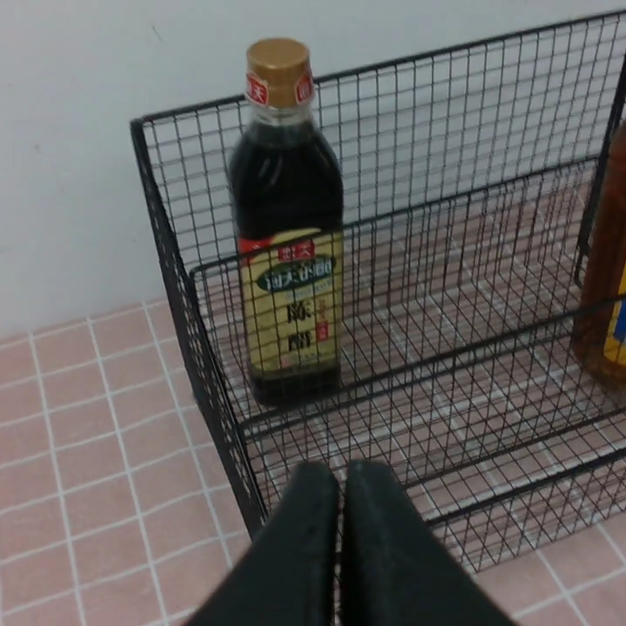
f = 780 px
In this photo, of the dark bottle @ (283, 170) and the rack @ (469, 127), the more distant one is the rack.
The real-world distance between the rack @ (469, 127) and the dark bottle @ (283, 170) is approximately 0.320 metres.
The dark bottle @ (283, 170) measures 0.063 metres across.
